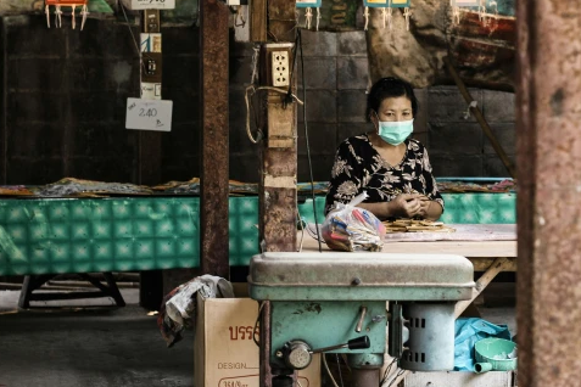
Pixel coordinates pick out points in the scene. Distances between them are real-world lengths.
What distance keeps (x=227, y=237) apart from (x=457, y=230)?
1.64 metres

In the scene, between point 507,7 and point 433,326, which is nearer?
point 433,326

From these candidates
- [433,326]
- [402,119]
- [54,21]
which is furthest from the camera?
[54,21]

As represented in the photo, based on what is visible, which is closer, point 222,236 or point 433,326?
point 433,326

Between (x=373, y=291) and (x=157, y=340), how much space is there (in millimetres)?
4812

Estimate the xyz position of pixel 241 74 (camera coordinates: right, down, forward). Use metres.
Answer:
(-0.51, -1.24, 12.15)

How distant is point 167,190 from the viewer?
386 inches

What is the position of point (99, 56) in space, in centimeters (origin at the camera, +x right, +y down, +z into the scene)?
(-200, -143, 1224)

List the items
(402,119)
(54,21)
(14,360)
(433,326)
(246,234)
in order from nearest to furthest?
(433,326) → (402,119) → (14,360) → (246,234) → (54,21)

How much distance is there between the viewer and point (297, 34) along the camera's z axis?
5.72 meters

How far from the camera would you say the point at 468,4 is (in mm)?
9635

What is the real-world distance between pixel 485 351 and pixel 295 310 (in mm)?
2093

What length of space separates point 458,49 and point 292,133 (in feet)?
17.6

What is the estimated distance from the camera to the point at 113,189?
9.79 meters

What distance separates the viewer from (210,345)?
645cm

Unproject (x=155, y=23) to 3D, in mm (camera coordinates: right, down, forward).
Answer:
(-1091, -1373, 9437)

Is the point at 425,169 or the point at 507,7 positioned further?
the point at 507,7

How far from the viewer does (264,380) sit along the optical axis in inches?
217

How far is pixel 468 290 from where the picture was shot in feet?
14.0

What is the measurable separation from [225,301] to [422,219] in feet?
4.03

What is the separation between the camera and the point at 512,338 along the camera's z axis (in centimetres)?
638

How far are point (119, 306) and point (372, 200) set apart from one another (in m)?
4.40

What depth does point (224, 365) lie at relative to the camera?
21.3 ft
